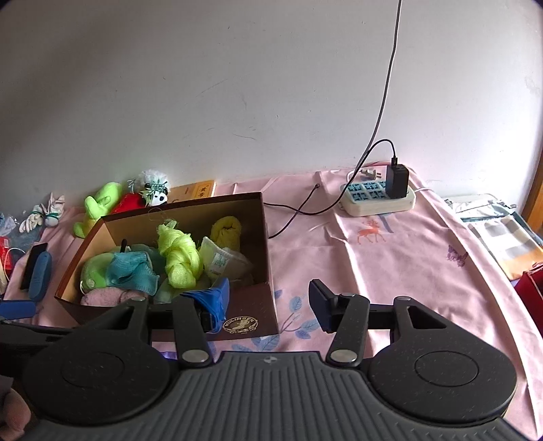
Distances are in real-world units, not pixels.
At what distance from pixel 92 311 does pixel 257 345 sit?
22.4cm

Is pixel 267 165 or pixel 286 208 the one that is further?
pixel 267 165

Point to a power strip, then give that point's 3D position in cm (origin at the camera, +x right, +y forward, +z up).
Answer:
(377,196), at (22.6, 50.8, 5.1)

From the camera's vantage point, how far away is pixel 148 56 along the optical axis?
47.3cm

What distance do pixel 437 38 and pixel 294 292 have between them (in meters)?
0.78

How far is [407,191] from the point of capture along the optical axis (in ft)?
1.57

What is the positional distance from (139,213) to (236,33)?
0.46 meters

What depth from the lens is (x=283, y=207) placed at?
569 mm

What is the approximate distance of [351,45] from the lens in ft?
1.64

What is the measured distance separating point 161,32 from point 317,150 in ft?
1.71

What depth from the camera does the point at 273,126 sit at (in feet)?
2.03

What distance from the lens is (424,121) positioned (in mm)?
623

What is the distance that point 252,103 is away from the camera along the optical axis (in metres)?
0.58

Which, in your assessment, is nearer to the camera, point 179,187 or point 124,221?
point 124,221

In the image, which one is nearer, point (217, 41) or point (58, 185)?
point (217, 41)

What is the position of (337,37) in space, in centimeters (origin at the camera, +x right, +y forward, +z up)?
(16.3, 48.8, 44.9)

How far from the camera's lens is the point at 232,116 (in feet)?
1.95

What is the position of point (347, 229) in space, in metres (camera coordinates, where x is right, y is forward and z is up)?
(0.148, 0.480, -0.017)
